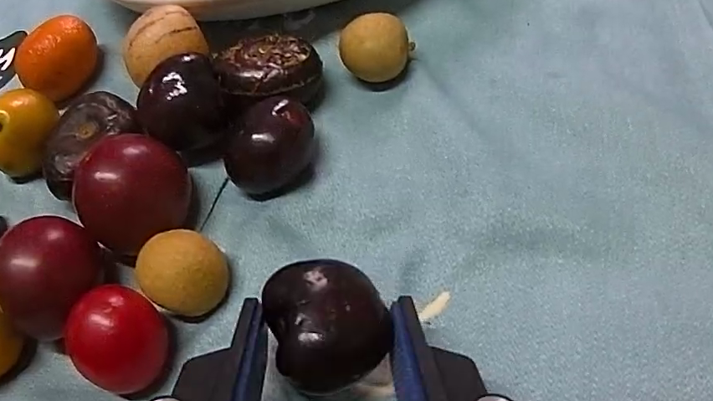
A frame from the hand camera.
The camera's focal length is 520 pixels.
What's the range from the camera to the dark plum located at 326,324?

Close to 10.5 centimeters.

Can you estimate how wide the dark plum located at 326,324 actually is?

About 2.5 centimeters, judging by the image.

